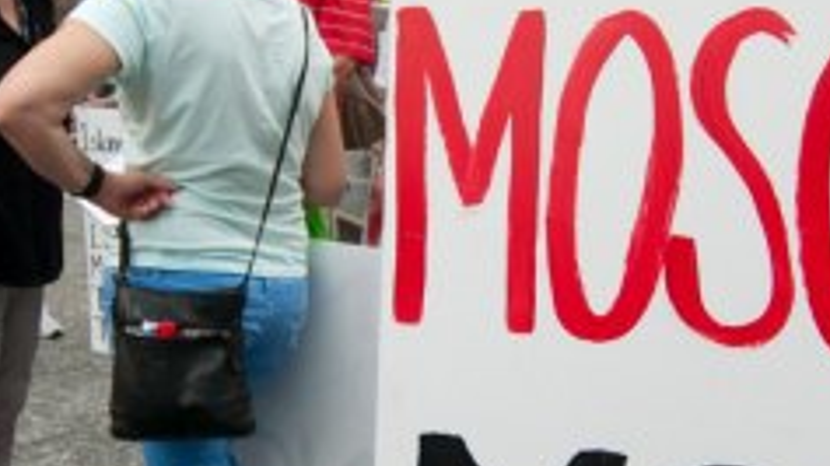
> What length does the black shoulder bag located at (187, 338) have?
approximately 0.75 m
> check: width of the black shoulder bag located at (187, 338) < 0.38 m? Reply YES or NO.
YES
